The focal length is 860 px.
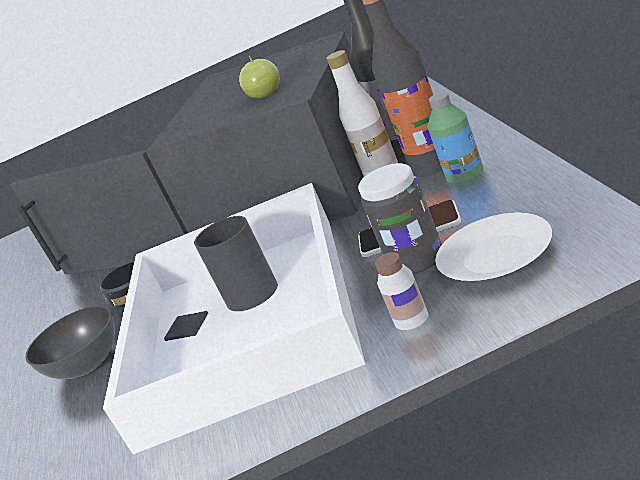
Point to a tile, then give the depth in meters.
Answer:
(186,326), 1.241 meters

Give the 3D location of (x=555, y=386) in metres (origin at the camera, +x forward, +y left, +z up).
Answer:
(1.861, -0.507, -0.316)

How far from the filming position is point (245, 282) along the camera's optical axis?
3.954ft

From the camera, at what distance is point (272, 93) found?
1370 millimetres

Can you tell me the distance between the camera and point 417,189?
3.613ft

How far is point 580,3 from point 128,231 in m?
3.056

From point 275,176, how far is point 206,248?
0.720ft

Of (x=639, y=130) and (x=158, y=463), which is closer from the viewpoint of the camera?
(x=158, y=463)

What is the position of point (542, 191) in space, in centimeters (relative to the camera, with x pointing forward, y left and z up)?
(119.8, -30.8, 6.7)

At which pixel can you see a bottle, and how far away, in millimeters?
[453,140], 1282 millimeters

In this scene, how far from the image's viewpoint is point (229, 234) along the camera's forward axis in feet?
4.122

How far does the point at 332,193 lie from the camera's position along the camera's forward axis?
1348 millimetres

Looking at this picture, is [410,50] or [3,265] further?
[3,265]

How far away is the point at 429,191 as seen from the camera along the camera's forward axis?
4.365 ft

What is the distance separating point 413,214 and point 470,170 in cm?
24.5

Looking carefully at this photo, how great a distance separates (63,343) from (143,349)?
0.195 m

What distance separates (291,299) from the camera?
3.945ft

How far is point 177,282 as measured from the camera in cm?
137.6

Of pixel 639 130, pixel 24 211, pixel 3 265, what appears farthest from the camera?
pixel 639 130
